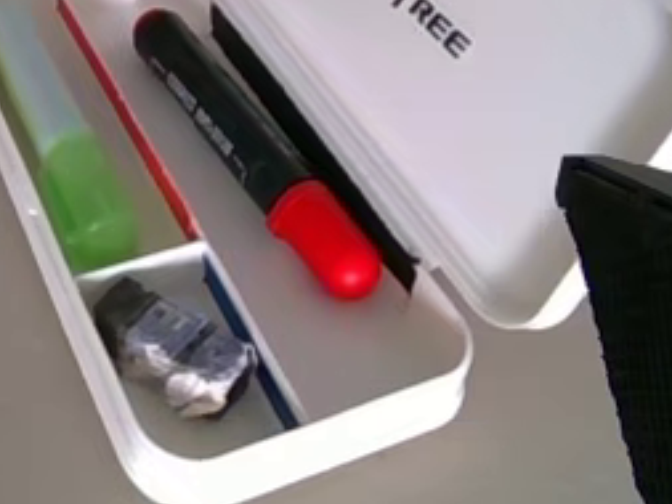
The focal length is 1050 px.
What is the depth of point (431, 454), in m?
0.245
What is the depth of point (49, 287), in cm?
27.7
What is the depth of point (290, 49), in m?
0.335
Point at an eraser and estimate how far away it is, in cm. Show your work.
Pixel: (173, 356)
Endpoints: (98, 298), (237, 396)
Size in pixels = √((237 − 98)² + (396 − 298)²) = 170 px
Real size ≈ 4.3 cm
Depth = focal length × real size / size in pixels = 1050 × 4.3 / 170 = 26.6 cm
